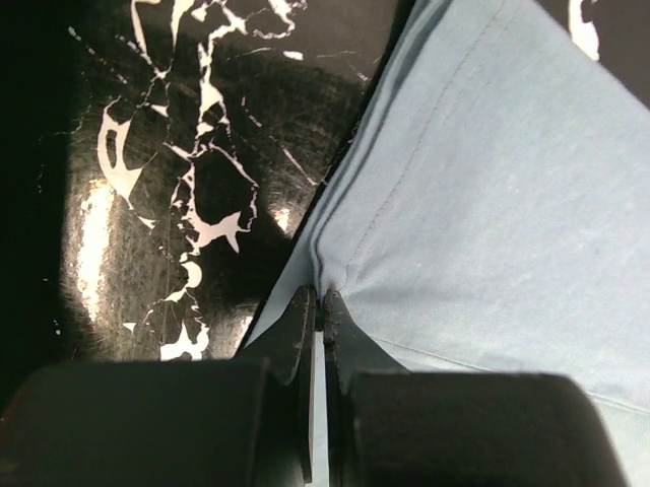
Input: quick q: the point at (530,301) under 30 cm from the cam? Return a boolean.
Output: true
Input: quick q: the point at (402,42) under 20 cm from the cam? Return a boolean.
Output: true
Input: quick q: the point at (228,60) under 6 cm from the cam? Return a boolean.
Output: false
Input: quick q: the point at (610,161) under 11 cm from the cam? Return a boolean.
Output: false
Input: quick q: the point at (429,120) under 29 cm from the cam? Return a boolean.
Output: true
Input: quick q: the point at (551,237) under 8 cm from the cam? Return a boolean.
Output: false
